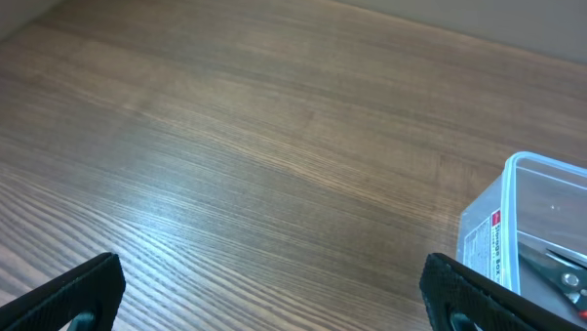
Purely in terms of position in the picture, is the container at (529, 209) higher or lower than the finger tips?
higher
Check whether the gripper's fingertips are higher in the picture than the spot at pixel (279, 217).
no
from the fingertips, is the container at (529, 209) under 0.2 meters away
no
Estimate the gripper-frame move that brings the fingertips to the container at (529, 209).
right by 0.260 meters, then down by 0.117 meters, then forward by 0.193 meters
